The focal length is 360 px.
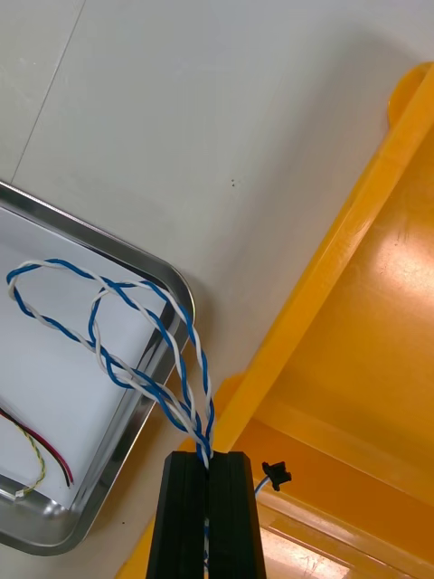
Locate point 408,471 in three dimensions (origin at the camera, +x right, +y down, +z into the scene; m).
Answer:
(0.167, 0.153, 0.296)

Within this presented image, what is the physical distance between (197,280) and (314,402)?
0.135 m

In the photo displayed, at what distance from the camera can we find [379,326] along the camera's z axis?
27.0cm

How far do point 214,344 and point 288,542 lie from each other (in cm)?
19.4

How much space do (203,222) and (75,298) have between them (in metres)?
0.110

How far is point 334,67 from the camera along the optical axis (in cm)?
23.4

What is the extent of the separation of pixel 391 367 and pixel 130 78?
28.4 cm

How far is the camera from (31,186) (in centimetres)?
25.2

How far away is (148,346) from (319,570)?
10.16 inches

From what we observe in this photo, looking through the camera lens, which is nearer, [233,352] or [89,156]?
[89,156]

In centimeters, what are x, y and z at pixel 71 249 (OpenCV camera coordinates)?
(-9.9, -2.9, 25.6)

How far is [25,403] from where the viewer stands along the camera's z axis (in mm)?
282

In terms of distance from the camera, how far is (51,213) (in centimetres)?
22.3

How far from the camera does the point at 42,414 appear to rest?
0.933ft

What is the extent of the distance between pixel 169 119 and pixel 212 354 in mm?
172

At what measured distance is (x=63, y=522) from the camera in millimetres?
286

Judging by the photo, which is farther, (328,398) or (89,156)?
(328,398)

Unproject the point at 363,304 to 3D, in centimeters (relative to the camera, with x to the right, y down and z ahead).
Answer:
(11.5, 1.1, 26.7)

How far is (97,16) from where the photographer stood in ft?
0.752

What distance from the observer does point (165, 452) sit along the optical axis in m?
0.297

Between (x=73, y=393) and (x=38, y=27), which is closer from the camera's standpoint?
(x=38, y=27)
